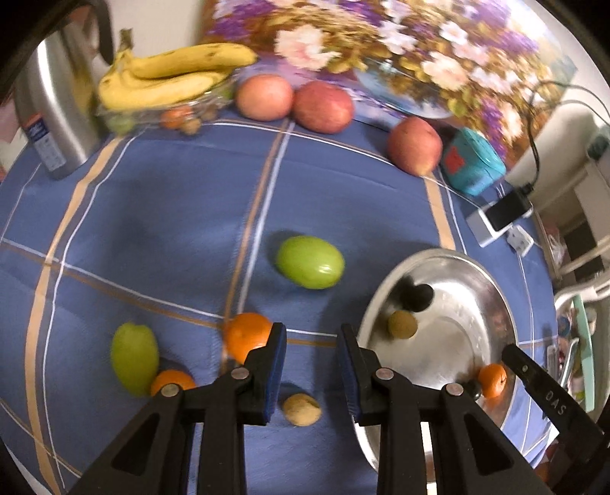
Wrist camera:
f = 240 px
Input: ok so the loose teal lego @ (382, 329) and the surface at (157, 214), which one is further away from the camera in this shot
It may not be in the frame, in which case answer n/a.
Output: n/a
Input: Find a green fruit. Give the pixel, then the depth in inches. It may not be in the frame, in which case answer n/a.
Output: (310, 262), 6.4 inches
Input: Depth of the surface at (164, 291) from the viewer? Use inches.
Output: Roughly 6.2 inches.
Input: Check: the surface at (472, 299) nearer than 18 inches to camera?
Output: Yep
